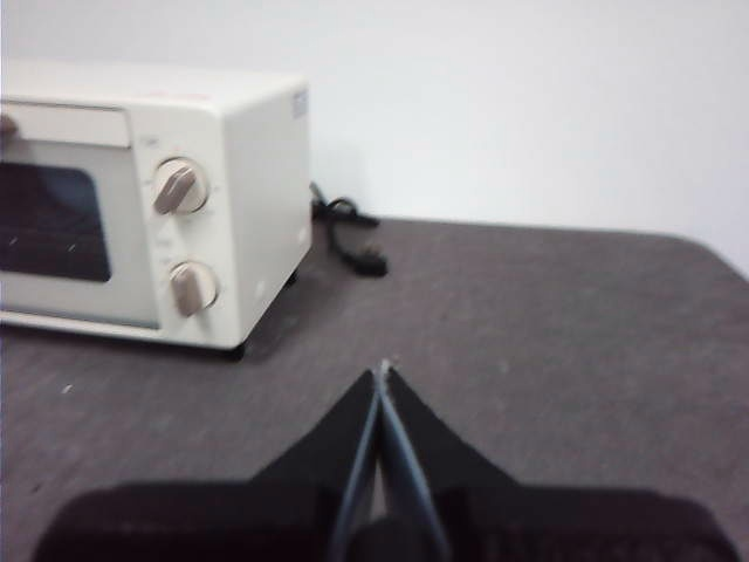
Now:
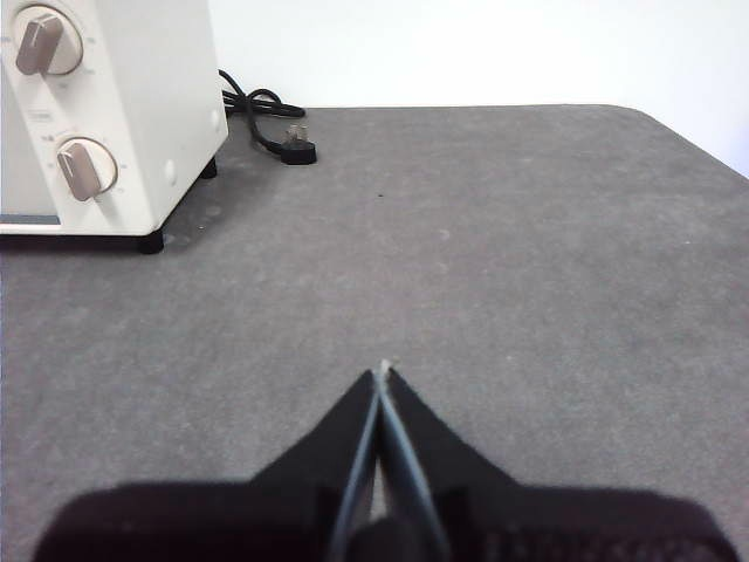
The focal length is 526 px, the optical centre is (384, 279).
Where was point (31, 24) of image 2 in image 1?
[171, 177]
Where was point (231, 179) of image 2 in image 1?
[307, 288]
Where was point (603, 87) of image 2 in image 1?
[668, 219]
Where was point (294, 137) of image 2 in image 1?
[368, 250]
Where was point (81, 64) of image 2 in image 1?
[205, 206]
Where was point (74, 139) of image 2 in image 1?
[187, 263]
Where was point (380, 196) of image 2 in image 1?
[444, 317]
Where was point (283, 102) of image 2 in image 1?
[360, 211]
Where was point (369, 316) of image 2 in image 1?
hidden
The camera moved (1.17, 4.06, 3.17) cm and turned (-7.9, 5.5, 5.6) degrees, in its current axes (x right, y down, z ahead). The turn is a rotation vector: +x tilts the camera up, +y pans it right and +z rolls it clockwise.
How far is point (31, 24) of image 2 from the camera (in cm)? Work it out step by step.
Match in image 1: (171, 177)
Lens distortion: small
Without the rotation = (171, 177) rotated by (7.9, -5.5, -5.6) degrees = (87, 119)
Disparity in y = 119 − 24 = 95 px
Pixels from centre = 119 − 279 = -160 px
Depth = (focal length × move down − pixels from centre × move ahead) / disparity = (526 × 4.06 − (-160) × 3.17) / 95 = (2135.56 − (-507.2)) / 95 = 2642.76 / 95 = 27.8 cm
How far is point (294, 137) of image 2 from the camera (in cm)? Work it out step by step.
Match in image 1: (368, 250)
Lens distortion: small
Without the rotation = (368, 250) rotated by (7.9, -5.5, -5.6) degrees = (310, 180)
Disparity in y = 180 − 137 = 43 px
Pixels from centre = 180 − 279 = -99 px
Depth = (focal length × move down − pixels from centre × move ahead) / disparity = (526 × 4.06 − (-99) × 3.17) / 43 = (2135.56 − (-313.83)) / 43 = 2449.39 / 43 = 57.0 cm
